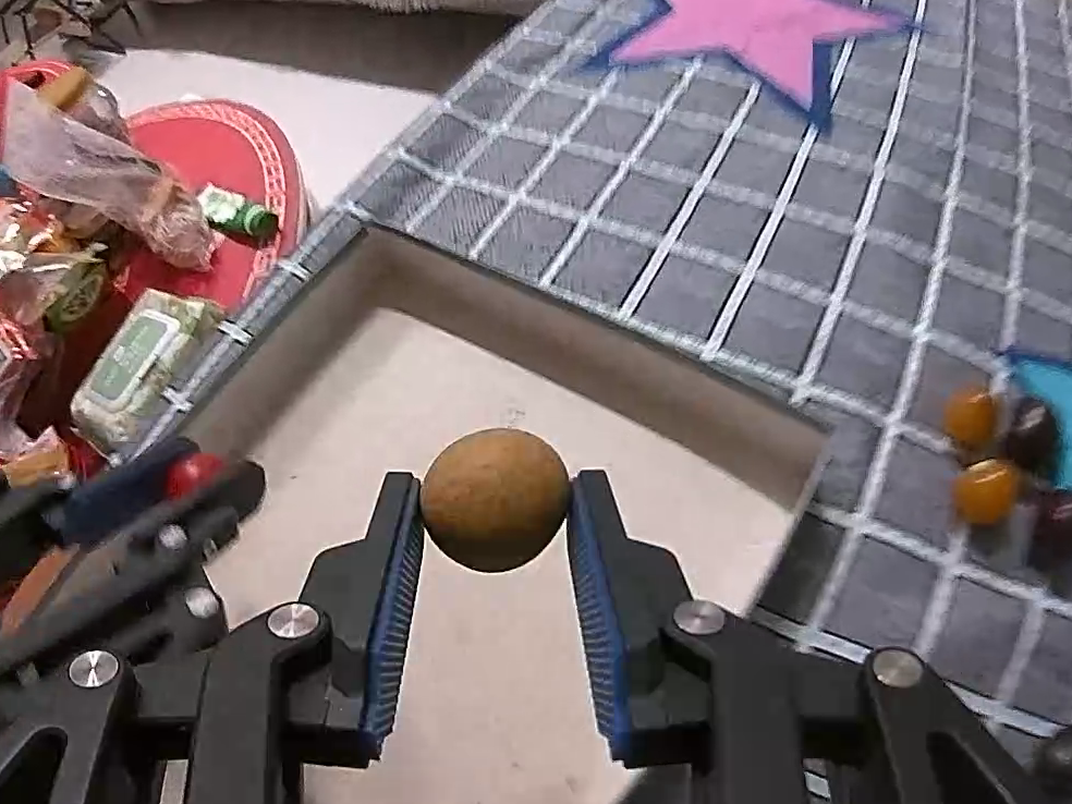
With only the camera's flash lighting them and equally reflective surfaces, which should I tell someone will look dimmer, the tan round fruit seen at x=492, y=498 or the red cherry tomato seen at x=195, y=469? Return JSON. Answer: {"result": "the red cherry tomato"}
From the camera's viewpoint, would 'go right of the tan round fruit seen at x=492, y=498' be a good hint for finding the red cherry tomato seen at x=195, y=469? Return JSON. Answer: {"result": "no"}
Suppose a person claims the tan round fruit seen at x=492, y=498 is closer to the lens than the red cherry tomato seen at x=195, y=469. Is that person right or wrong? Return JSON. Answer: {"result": "right"}
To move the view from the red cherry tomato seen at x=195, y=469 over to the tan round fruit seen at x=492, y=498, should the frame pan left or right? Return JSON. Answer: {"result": "right"}
